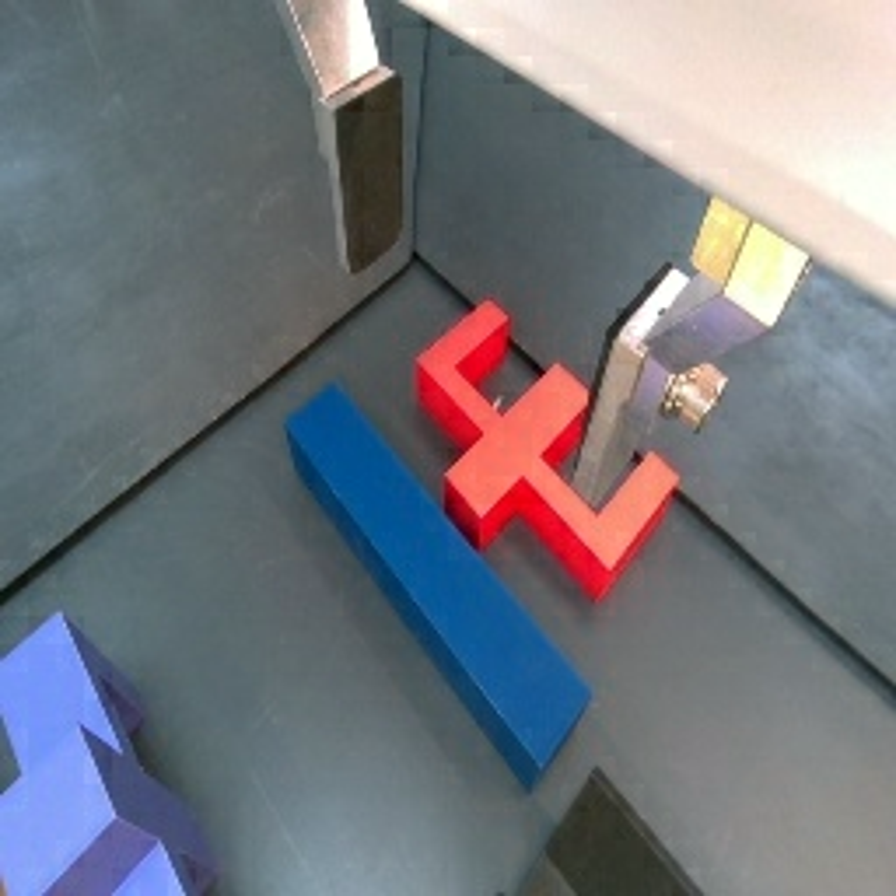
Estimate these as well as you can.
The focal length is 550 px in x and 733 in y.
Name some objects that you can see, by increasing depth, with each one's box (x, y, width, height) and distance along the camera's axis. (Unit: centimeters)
purple block: [0, 728, 214, 168], 16.8 cm
purple block: [0, 612, 144, 162], 22.1 cm
blue rectangular block: [287, 385, 305, 403], 25.7 cm
red block: [416, 301, 263, 297], 31.8 cm

